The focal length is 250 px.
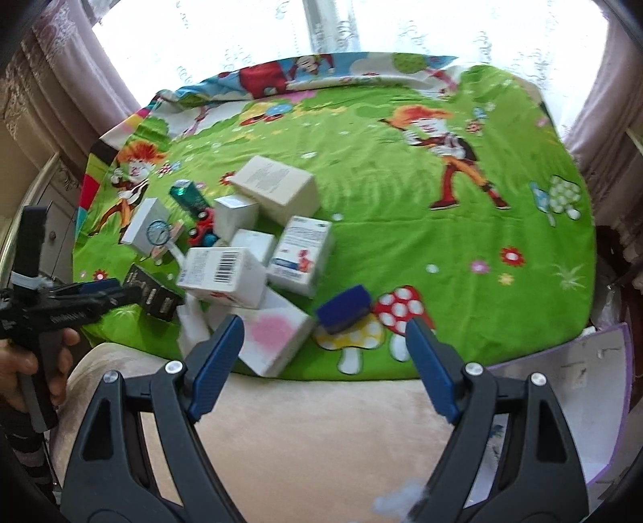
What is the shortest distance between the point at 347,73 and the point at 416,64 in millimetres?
172

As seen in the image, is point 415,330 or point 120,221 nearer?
point 415,330

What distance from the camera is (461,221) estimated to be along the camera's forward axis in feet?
0.848

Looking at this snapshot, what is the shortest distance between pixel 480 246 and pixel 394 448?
223 mm

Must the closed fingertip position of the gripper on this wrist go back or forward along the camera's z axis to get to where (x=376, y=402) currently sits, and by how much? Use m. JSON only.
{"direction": "forward", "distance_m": 0.031}

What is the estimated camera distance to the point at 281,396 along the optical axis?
0.561 ft

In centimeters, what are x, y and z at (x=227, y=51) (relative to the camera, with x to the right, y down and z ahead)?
(-27.9, -56.9, 49.0)

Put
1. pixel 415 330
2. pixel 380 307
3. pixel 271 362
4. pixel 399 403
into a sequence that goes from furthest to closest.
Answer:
pixel 380 307 → pixel 271 362 → pixel 399 403 → pixel 415 330

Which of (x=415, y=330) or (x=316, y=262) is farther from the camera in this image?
(x=316, y=262)

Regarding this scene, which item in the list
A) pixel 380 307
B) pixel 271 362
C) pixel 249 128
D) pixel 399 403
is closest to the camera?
pixel 399 403

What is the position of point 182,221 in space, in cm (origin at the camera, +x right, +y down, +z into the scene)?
(-19.4, -4.0, 29.5)

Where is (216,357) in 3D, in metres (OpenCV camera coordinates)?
(-0.041, 0.040, 0.080)

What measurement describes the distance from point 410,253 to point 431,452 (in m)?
0.192

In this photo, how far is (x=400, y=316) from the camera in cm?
22.1

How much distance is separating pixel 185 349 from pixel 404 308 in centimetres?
21.8

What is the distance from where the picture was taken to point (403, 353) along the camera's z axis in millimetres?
203

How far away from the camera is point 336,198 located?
0.979 ft

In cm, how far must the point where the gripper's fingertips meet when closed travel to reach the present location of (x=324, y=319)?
7.9

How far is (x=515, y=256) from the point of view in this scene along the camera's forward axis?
22.4cm

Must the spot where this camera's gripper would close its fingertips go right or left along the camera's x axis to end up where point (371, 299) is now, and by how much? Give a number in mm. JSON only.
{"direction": "right", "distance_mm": 38}

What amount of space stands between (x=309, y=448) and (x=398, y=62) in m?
0.681

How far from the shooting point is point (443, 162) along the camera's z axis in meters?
0.308

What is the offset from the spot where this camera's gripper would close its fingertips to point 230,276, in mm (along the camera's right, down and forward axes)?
(-73, -17, 49)

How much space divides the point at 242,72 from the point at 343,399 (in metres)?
0.663

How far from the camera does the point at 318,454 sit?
11.8 cm

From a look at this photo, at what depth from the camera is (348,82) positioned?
451mm

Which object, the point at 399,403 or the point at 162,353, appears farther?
the point at 162,353
